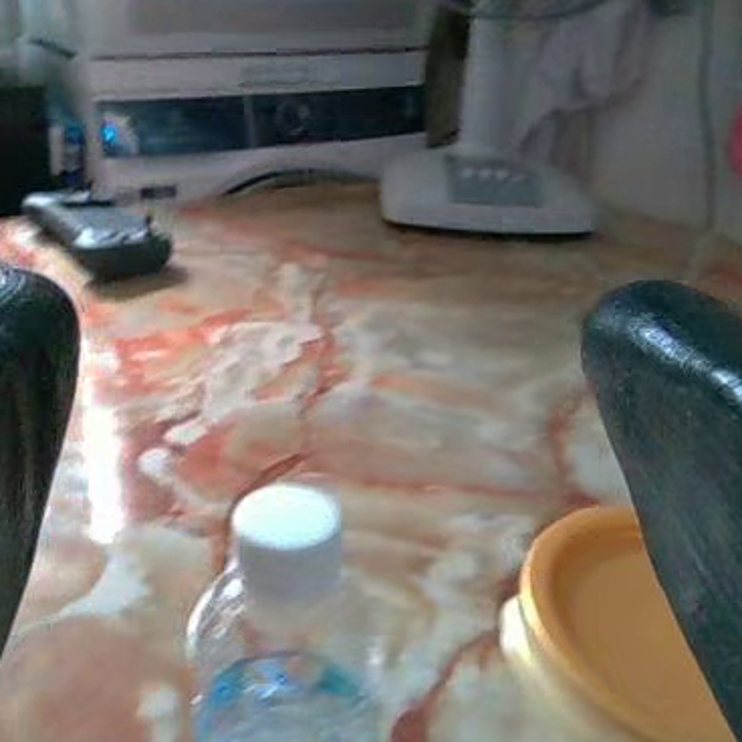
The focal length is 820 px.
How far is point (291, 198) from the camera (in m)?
1.009
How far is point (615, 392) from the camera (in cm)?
9.7
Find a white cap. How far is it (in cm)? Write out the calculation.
Location: (287, 527)
Endpoints: (286, 484), (286, 603)
Size in pixels = 603 - 484 = 119 px
Physical size ~ 3.2 cm
Distance from the camera = focal length * physical size / size in pixels = 820 * 3.2 / 119 = 22.1 cm
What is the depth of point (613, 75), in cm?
113.1
